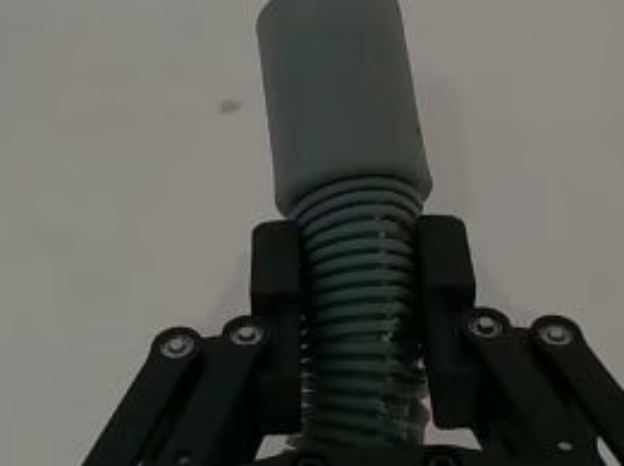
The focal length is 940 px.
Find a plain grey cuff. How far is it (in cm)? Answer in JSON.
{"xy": [343, 87], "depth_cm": 17.1}
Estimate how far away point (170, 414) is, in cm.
14.2
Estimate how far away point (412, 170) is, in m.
0.17
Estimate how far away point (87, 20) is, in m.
0.27
